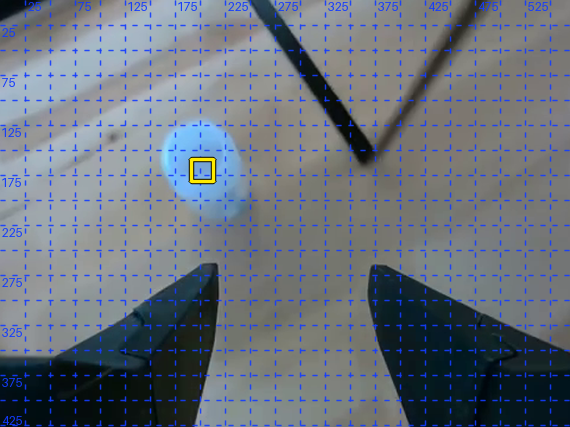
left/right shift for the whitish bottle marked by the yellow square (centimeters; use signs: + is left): 4
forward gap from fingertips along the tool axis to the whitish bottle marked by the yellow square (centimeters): 7
